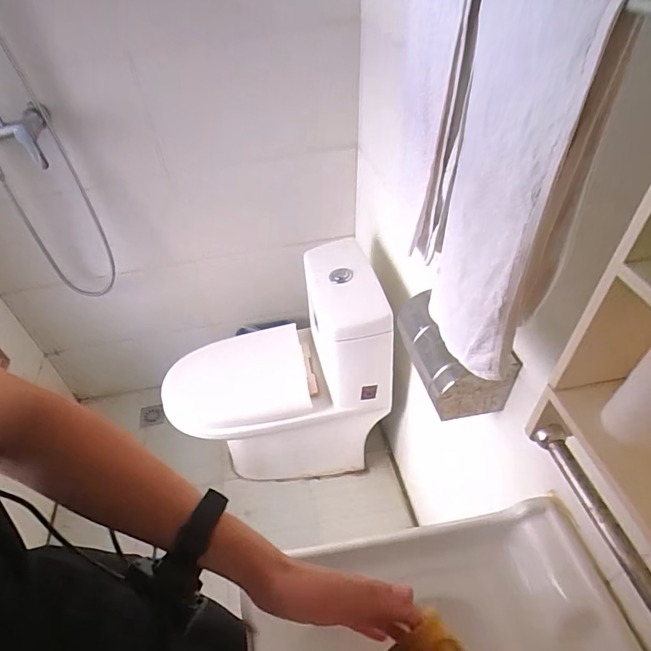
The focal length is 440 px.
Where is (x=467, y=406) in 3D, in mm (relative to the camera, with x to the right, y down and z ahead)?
(228, 134, 732)

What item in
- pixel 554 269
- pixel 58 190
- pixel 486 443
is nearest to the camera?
pixel 554 269

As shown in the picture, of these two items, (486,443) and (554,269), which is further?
(486,443)

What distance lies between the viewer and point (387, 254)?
1337 millimetres

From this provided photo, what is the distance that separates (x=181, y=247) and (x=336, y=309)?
26.92 inches

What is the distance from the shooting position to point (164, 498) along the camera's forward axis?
1.180 ft

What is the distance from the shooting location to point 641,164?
1.312 feet

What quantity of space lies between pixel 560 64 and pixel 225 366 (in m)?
1.174

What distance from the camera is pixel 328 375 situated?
3.961 ft

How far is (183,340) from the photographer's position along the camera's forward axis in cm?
166.8

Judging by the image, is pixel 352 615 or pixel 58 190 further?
pixel 58 190

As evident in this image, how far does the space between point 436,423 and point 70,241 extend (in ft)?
4.144

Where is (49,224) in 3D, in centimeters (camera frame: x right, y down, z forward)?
(-80.9, -29.4, 125.3)

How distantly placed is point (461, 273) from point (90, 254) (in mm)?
1210

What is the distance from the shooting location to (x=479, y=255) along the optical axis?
522 millimetres

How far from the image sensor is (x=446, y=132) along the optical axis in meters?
0.566

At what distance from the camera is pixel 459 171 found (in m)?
0.554

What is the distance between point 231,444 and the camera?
54.60 inches

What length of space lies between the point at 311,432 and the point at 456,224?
909mm

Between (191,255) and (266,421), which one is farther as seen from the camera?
(191,255)

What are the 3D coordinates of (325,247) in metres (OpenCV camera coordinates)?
(-0.004, -0.210, 1.243)

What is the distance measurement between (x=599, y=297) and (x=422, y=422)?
110.6 centimetres

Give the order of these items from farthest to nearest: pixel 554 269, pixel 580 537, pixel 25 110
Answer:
pixel 25 110, pixel 580 537, pixel 554 269
